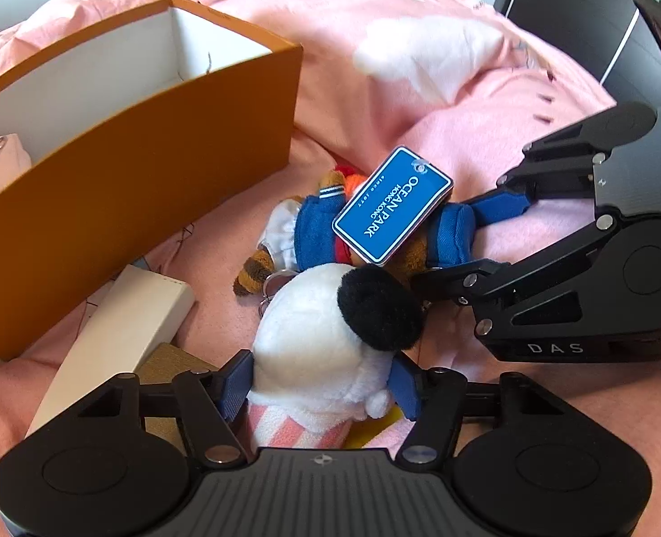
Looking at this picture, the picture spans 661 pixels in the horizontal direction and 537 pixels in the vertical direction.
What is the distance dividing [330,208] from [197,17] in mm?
250

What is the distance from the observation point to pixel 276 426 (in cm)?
13.5

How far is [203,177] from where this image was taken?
21.4cm

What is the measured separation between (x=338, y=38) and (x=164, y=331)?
29.1 centimetres

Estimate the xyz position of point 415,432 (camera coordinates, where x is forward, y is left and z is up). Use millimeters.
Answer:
(68, -20, -37)

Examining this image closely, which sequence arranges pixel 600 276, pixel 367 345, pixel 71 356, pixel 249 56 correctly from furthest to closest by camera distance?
pixel 249 56, pixel 71 356, pixel 367 345, pixel 600 276

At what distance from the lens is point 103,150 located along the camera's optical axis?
5.35 inches

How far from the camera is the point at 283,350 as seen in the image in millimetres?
134

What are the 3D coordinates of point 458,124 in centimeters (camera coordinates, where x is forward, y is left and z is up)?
(22.4, -9.7, 10.9)

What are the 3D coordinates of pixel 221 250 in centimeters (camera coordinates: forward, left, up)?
(22.8, 7.7, 1.3)

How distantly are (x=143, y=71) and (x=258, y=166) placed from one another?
211 mm

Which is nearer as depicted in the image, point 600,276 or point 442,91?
point 600,276

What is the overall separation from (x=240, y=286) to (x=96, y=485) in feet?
0.522

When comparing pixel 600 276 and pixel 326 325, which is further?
pixel 326 325

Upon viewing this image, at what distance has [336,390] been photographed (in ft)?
0.421

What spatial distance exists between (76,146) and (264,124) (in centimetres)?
13.4

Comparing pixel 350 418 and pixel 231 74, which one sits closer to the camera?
pixel 350 418

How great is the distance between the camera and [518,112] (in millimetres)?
187

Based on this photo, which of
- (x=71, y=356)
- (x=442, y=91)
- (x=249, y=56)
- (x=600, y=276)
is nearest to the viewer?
(x=600, y=276)

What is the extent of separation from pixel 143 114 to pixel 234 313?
13.0cm

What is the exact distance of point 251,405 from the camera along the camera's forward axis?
142 millimetres

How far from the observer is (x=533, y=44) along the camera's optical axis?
0.467m

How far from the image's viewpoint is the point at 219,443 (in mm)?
63
